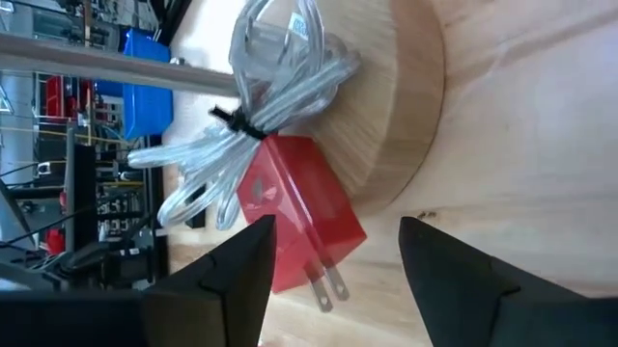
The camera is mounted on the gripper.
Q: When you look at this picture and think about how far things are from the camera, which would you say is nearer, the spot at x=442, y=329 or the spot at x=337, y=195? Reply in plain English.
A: The spot at x=442, y=329 is nearer.
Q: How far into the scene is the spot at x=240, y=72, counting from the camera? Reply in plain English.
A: The spot at x=240, y=72 sits about 11.9 centimeters away.
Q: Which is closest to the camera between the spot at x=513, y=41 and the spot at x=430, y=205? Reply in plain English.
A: Pretty sure it's the spot at x=513, y=41.
